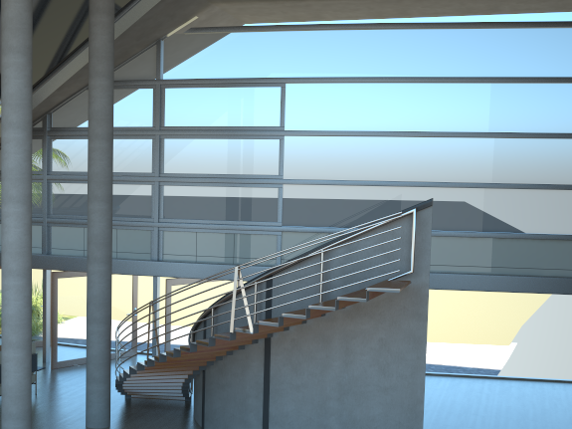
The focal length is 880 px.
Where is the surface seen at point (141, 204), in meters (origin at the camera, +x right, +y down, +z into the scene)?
(-2.84, -0.20, 17.24)

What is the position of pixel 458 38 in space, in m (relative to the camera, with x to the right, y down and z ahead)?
(3.04, -3.12, 16.19)

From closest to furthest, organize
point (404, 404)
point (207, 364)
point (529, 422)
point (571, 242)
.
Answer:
point (404, 404) < point (207, 364) < point (529, 422) < point (571, 242)

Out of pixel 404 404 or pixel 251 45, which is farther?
pixel 251 45

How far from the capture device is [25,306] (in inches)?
431

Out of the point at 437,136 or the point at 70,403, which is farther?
the point at 437,136

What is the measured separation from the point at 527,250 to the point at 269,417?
21.5 ft

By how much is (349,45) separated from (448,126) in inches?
91.1

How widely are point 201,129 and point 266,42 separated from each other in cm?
202

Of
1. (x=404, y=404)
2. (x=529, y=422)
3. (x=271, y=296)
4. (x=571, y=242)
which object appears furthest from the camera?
(x=571, y=242)

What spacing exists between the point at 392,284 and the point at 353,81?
6.83 meters

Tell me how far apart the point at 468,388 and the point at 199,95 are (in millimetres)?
7587

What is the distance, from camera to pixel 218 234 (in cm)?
1685

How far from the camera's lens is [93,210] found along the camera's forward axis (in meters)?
13.1

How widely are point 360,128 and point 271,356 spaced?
589cm

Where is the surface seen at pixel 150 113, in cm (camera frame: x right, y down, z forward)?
(-263, -195, 1714)

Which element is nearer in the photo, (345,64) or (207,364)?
(207,364)

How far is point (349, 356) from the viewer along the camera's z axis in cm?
1120

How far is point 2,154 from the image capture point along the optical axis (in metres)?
10.9

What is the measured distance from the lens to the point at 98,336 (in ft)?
43.1

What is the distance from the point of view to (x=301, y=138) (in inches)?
650

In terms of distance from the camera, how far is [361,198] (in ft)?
53.8

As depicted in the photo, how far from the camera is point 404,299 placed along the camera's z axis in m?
10.9
